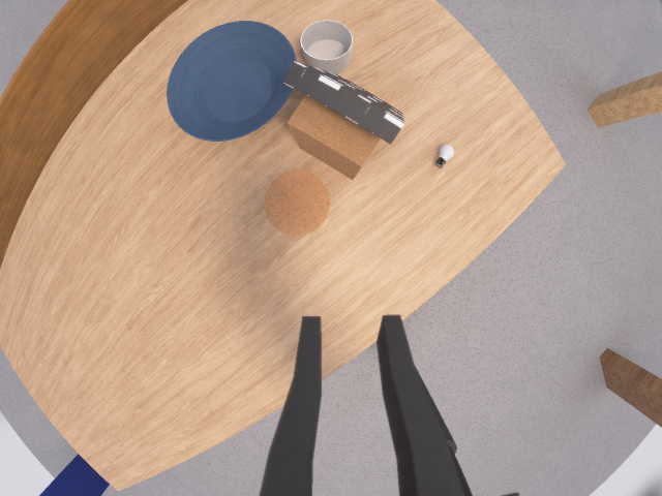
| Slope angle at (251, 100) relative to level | 0 deg |
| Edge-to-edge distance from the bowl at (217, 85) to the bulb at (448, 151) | 0.242 m |
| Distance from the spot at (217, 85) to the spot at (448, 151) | 0.395 m |
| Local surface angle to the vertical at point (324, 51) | 90 deg |
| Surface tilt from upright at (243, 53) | 42 deg |
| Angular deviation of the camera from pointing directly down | 7 deg |
